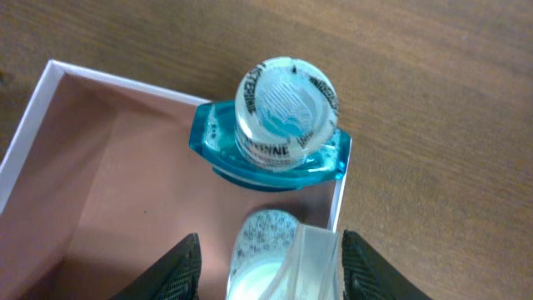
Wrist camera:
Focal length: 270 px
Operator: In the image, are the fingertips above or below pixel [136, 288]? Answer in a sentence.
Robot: The fingertips appear above pixel [136, 288] in the image.
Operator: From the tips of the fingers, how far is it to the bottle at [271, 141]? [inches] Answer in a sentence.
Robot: The bottle at [271, 141] lies roughly 1.6 in from the fingertips.
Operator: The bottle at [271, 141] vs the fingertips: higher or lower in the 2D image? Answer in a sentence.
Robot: The bottle at [271, 141] is higher in the 2D image.
